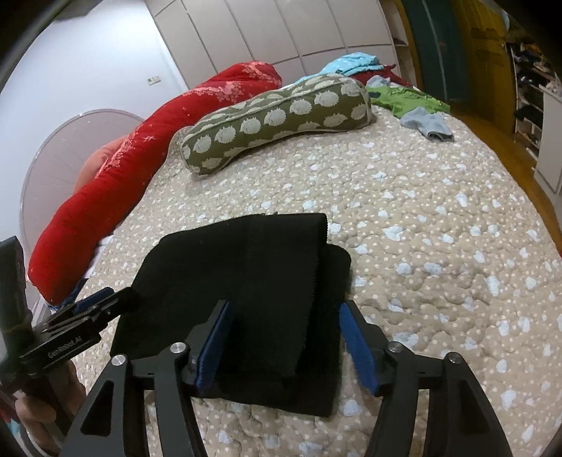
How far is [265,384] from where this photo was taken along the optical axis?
0.342 ft

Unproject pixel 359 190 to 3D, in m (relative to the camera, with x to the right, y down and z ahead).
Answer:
(0.089, -0.068, 0.234)

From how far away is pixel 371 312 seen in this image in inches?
5.66

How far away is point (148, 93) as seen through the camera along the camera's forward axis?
4.478 feet

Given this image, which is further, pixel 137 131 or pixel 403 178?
pixel 137 131

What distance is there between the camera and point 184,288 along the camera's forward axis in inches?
6.52

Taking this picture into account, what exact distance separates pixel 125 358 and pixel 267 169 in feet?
1.133

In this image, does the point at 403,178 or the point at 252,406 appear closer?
the point at 252,406

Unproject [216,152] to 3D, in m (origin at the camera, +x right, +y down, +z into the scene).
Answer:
(-0.132, -0.195, 0.392)

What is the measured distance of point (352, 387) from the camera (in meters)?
0.115

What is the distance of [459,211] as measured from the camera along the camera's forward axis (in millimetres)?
160

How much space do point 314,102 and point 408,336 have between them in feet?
1.234

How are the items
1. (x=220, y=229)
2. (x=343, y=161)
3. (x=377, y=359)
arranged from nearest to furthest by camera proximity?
(x=377, y=359)
(x=220, y=229)
(x=343, y=161)

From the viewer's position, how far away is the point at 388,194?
0.212m

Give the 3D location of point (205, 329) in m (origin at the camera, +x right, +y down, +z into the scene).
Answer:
(-0.035, 0.036, 0.088)

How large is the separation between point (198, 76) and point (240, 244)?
8.477 ft

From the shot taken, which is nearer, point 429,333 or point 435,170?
point 429,333

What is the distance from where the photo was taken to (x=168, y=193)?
49.2 centimetres

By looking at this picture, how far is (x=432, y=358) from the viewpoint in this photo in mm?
65

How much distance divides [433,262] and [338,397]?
0.412 feet

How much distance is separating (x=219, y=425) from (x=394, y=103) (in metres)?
0.641

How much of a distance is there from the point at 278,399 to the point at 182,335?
0.276 feet

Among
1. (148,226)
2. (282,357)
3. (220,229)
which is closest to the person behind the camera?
(282,357)
